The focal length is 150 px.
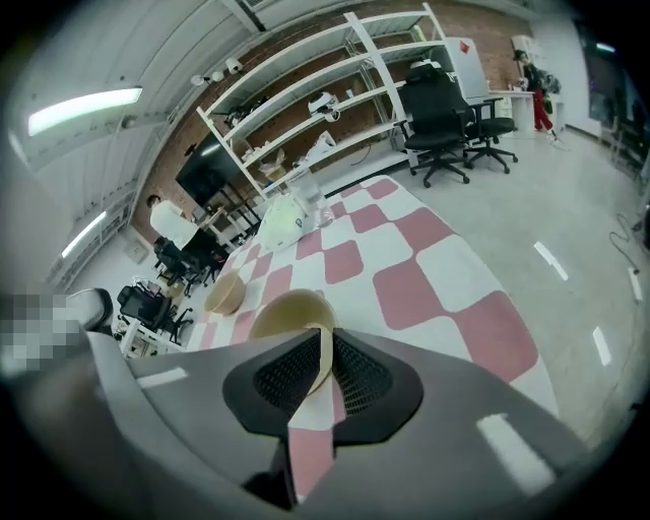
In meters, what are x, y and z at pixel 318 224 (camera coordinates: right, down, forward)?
(-0.017, -0.069, 0.354)

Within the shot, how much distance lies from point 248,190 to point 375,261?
290.4 cm

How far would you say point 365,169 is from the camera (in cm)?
184.2

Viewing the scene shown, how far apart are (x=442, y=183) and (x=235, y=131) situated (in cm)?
229.3

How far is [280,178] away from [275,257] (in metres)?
1.80

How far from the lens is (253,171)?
2155 mm

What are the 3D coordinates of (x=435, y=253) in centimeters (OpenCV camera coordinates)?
(14.3, -0.1, 17.6)

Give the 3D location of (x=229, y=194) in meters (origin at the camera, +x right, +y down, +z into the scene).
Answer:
(-1.703, -1.061, 2.346)

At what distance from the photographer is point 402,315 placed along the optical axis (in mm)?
151

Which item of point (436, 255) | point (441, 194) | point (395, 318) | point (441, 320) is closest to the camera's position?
point (441, 320)

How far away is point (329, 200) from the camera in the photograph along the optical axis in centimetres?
44.2

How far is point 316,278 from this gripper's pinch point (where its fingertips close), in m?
0.15

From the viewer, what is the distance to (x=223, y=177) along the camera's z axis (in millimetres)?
1861

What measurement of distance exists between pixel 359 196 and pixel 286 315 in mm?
324

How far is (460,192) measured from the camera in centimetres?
100.9

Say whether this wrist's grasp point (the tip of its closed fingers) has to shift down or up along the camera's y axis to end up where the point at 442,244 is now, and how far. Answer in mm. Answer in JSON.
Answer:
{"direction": "up", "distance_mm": 67}

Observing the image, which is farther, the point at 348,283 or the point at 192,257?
the point at 192,257

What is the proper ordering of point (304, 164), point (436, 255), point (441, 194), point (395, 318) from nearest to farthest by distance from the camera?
point (395, 318) < point (436, 255) < point (441, 194) < point (304, 164)

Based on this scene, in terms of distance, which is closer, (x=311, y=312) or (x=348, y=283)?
(x=311, y=312)

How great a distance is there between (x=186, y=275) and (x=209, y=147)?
267.6 centimetres

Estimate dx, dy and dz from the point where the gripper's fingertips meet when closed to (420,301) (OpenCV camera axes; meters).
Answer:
(0.113, -0.001, 0.043)

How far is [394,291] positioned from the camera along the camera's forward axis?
0.17m

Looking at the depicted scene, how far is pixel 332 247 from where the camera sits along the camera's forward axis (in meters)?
0.29

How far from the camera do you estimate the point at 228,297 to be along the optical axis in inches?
10.44

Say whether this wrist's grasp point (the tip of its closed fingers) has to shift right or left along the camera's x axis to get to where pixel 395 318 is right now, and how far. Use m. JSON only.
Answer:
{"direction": "right", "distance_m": 0.084}

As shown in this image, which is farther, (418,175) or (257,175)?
(257,175)

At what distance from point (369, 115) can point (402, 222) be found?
2.42 meters
